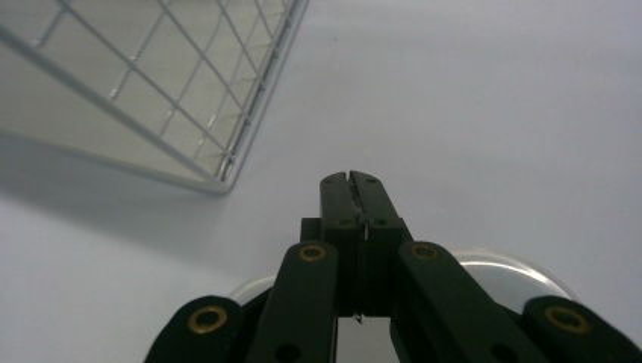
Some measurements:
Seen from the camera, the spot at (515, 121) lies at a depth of 0.175 m.
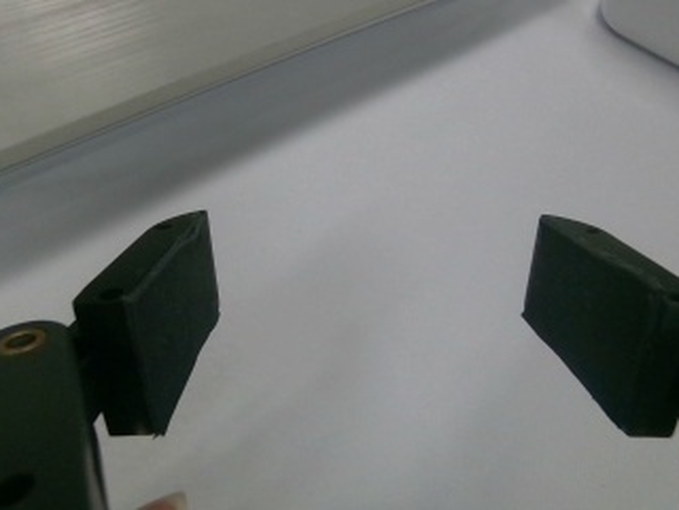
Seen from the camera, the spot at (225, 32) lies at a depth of 0.231 m.
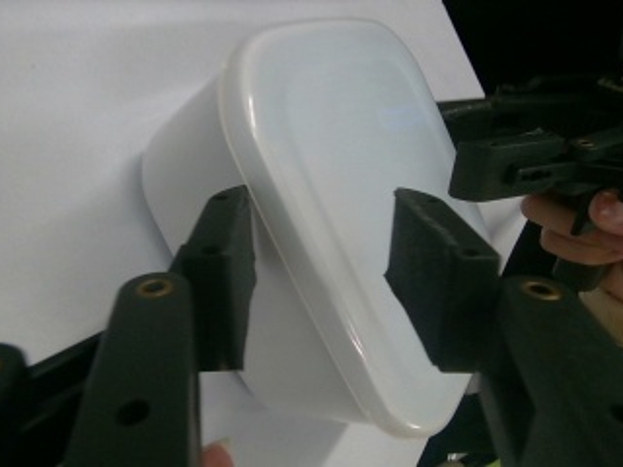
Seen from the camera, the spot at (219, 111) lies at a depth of 0.109 m.
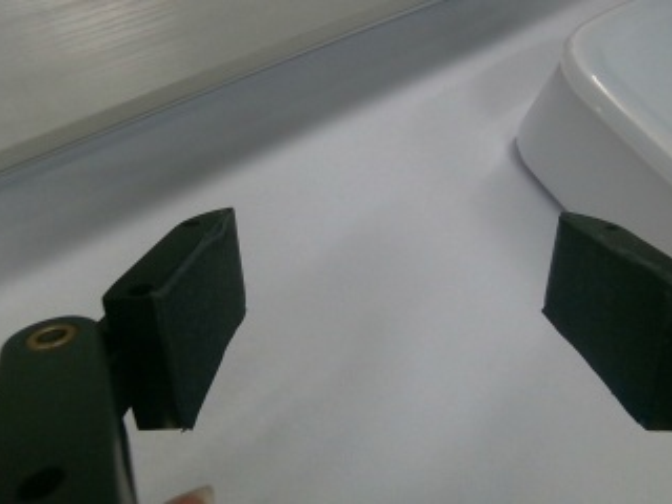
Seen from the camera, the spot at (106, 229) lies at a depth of 0.185 m.
